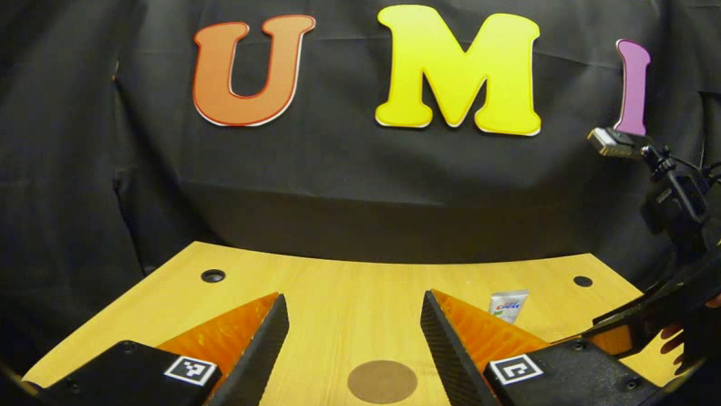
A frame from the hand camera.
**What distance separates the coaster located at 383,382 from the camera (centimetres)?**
28.8 cm, roughly.

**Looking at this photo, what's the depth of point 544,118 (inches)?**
Around 19.2 in.

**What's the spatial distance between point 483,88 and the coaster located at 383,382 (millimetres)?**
Estimated: 584 mm.

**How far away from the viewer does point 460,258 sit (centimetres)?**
Approximately 58.0 cm.

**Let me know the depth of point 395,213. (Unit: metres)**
Roughly 0.553 m from the viewpoint.

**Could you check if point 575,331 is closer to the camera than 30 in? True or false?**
True.

